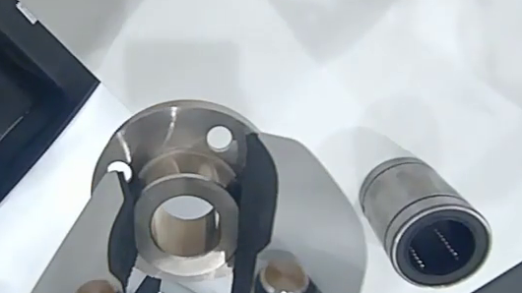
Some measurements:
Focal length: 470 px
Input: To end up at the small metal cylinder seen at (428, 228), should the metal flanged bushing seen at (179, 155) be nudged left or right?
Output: right
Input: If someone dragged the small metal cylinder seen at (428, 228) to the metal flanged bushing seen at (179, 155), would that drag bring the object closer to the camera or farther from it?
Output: closer
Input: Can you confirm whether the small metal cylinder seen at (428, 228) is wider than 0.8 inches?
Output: yes
